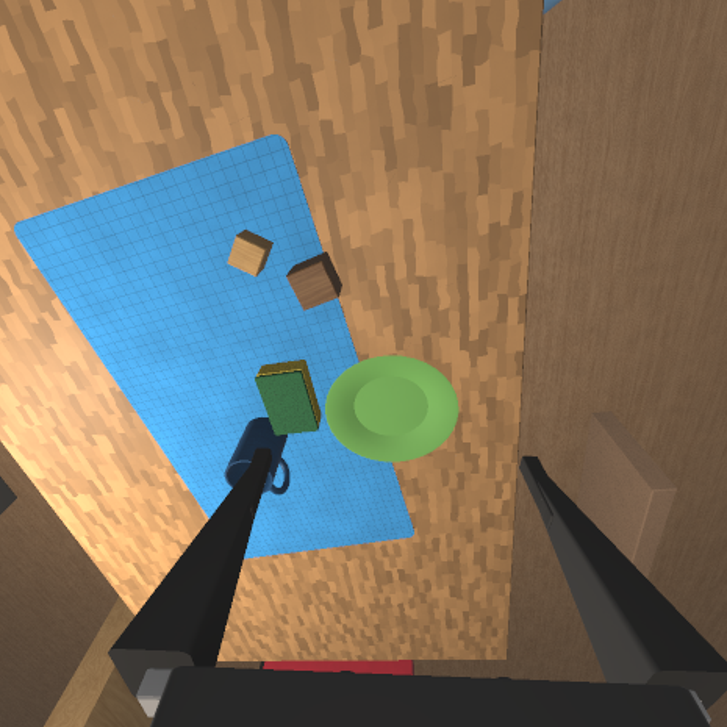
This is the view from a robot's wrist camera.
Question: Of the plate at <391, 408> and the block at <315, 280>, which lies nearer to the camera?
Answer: The block

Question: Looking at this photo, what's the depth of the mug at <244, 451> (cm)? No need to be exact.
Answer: 52 centimetres

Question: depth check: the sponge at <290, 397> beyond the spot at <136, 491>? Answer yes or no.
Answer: No

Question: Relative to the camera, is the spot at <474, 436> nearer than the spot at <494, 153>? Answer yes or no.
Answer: No

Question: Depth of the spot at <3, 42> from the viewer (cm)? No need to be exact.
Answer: 35 centimetres

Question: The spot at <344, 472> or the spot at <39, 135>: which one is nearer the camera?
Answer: The spot at <39, 135>

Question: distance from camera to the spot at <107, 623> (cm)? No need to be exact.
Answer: 178 centimetres

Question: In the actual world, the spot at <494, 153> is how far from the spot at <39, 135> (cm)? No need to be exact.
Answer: 49 centimetres

